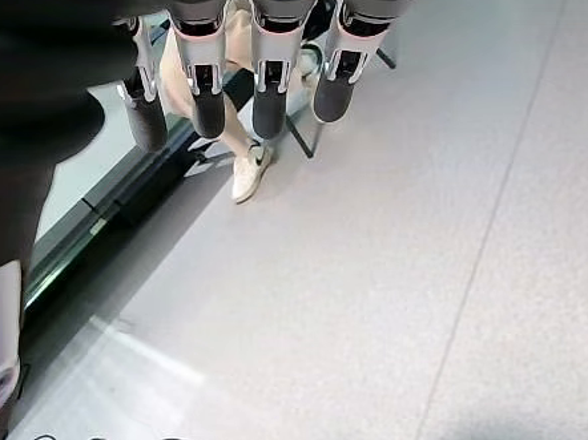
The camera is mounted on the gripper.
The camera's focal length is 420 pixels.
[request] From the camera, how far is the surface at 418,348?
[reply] 796 mm
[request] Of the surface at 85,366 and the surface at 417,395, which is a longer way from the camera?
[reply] the surface at 85,366
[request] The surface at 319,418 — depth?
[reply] 781 mm
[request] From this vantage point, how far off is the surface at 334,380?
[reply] 829 mm
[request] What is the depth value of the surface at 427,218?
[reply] 1063 mm
